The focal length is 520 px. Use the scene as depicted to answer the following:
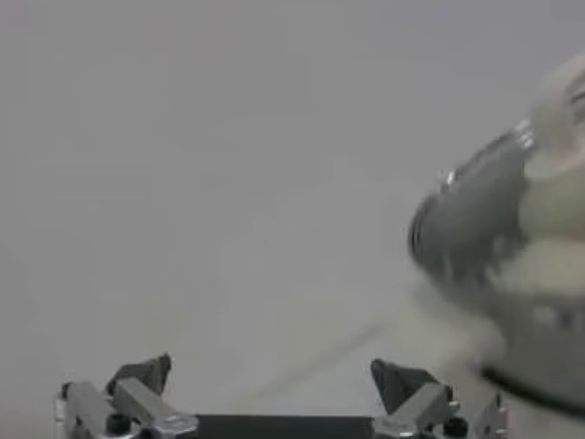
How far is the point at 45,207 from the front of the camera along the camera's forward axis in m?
0.592

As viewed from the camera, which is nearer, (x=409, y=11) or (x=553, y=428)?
(x=553, y=428)

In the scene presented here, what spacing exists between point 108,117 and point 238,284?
0.832 ft

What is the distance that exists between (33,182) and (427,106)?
486mm

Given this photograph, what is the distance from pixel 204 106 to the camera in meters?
0.617

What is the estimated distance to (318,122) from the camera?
0.639m

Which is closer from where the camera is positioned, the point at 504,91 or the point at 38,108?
the point at 38,108

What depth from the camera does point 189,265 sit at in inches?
24.32

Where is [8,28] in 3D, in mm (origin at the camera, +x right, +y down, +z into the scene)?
(-325, -218, 571)

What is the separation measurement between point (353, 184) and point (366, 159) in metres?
0.034

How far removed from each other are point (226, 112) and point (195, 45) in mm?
84

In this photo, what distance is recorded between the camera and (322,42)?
0.624 metres

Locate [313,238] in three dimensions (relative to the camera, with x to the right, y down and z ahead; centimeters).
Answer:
(2.5, 2.5, 64.3)

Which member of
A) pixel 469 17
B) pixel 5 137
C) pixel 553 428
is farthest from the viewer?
pixel 469 17

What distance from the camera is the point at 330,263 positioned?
64.9 centimetres

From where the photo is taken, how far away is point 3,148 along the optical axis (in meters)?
0.584

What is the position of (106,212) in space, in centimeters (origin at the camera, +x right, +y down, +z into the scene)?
(-22.3, -0.8, 59.8)

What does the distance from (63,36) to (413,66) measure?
41.4 cm

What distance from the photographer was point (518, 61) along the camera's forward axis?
0.658 meters

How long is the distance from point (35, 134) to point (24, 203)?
0.269 ft

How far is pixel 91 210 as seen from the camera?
1.963ft

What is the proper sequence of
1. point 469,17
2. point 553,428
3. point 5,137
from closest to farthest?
1. point 553,428
2. point 5,137
3. point 469,17
